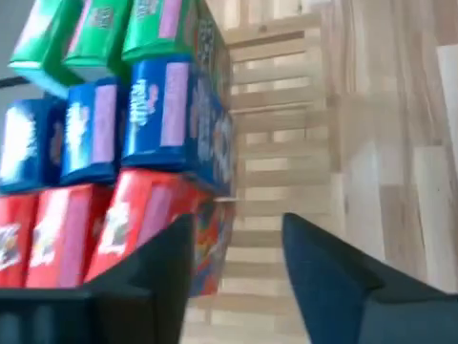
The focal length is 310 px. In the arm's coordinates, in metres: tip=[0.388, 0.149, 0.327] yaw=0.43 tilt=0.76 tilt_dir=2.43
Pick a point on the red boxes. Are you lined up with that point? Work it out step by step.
Red boxes: at (71, 234)
Where the gripper would land, going straight down: (318, 264)
Error right in the picture ≈ -0.111 m
Error up in the picture ≈ 0.007 m
Picture right, in the arm's axes = (cos(yaw), sin(yaw)) = (cos(0.43), sin(0.43)) = (0.909, 0.417)
Picture up, in the arm's axes = (-sin(yaw), cos(yaw)) = (-0.417, 0.909)
Move = error right × picture right + error up × picture up = -0.111 × (0.909, 0.417) + 0.007 × (-0.417, 0.909) = (-0.104, -0.040) m
Target = tip + move = (0.388, 0.149) + (-0.104, -0.040) = (0.284, 0.109) m
Length of the move = √((-0.104)² + (-0.040)²) = 0.111 m
Lined up (within 0.02 m)? 0.111 ≥ 0.02, so no
